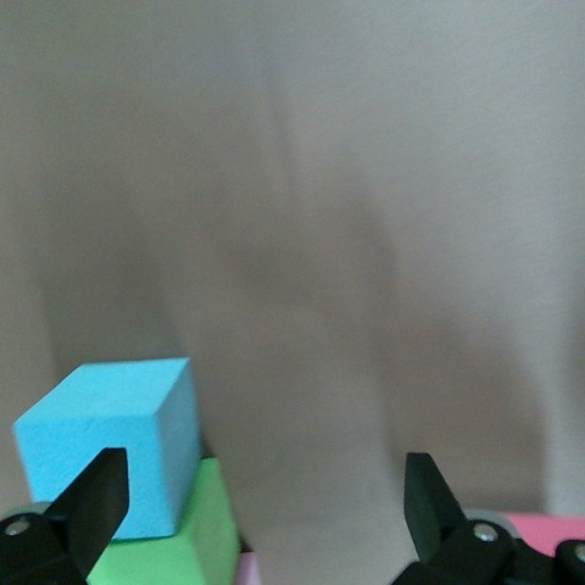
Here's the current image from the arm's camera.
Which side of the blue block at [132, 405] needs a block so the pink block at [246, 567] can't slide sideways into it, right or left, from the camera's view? Right
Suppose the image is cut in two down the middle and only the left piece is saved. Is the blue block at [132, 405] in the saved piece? Yes
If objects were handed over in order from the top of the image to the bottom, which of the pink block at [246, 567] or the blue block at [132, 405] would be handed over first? The blue block
